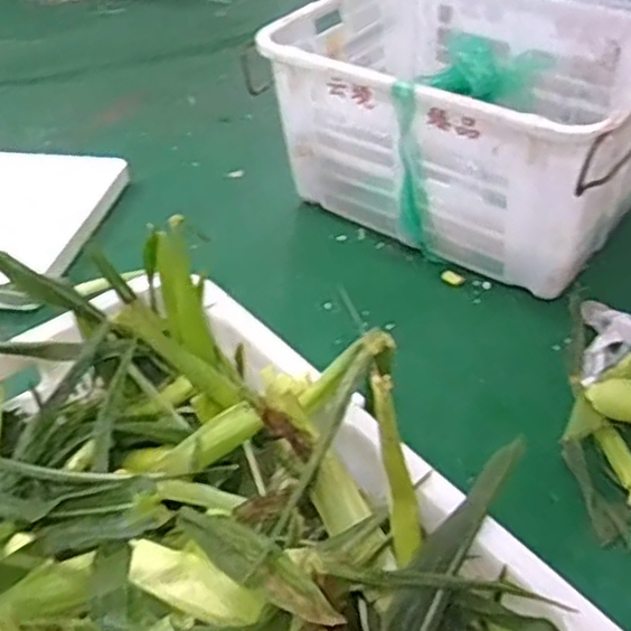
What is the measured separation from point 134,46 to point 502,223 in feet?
4.410

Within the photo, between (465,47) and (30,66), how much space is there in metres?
1.193

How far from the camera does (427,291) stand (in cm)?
135.1

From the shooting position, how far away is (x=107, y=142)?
6.151ft

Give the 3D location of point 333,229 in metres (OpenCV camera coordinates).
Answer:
(0.037, -0.171, 1.515)

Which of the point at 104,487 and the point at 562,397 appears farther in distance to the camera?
the point at 562,397

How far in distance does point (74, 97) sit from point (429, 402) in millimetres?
1335

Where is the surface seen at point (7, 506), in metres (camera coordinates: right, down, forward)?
(-0.261, 0.159, 0.687)

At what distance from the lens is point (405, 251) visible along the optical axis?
144.4cm

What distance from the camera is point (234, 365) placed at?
81.2cm

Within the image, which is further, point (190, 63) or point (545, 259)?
point (190, 63)

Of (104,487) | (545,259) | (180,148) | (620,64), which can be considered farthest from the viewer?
(180,148)

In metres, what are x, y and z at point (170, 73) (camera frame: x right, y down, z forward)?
(-0.393, -0.659, 2.054)

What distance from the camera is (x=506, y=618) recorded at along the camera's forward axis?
59.1 centimetres

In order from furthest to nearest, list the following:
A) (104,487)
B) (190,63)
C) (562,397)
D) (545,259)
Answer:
(190,63)
(545,259)
(562,397)
(104,487)

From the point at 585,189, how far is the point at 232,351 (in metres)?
0.629

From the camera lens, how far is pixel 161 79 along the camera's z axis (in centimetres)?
203.9

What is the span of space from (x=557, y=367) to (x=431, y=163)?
0.388 m

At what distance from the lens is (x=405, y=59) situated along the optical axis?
166.9 centimetres

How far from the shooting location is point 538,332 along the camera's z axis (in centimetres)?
123.8

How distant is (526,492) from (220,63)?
4.853 ft

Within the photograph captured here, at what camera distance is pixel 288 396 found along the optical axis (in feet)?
2.155

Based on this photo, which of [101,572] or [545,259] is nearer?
[101,572]
